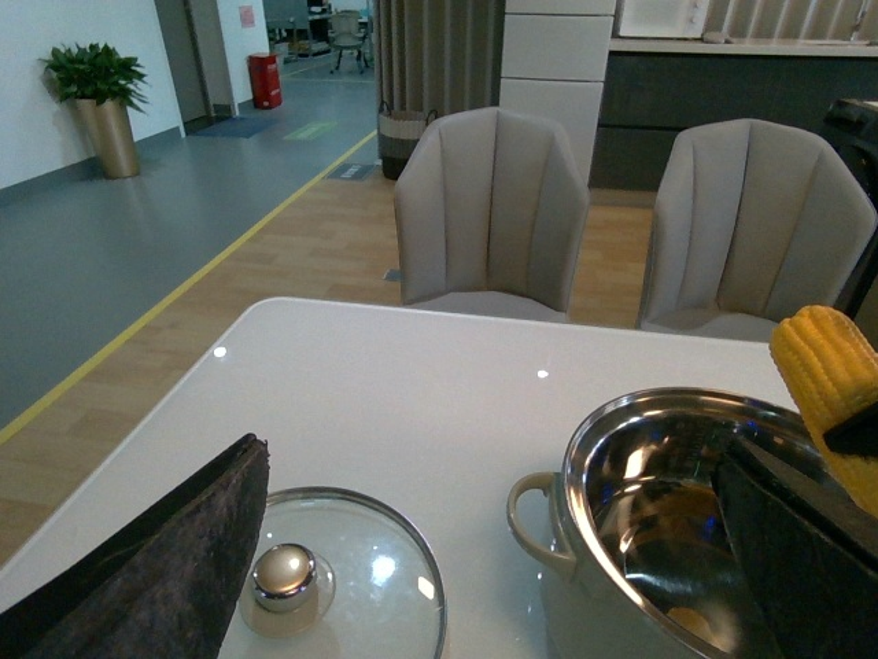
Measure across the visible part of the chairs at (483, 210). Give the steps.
Actual size ≈ 46.0 cm
Edge pixels: (396, 201), (584, 222)
Size in pixels = √((584 − 396)² + (222 − 201)²) = 189 px
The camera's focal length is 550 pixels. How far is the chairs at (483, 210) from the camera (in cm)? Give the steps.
Distance from the camera = focal length × actual size ÷ size in pixels = 550 × 46.0 ÷ 189 = 133.9 cm
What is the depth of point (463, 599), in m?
0.444
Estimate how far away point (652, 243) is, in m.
1.328
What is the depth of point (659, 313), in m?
1.413
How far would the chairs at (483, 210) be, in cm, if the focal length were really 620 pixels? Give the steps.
Distance from the camera = focal length × actual size ÷ size in pixels = 620 × 46.0 ÷ 189 = 150.9 cm
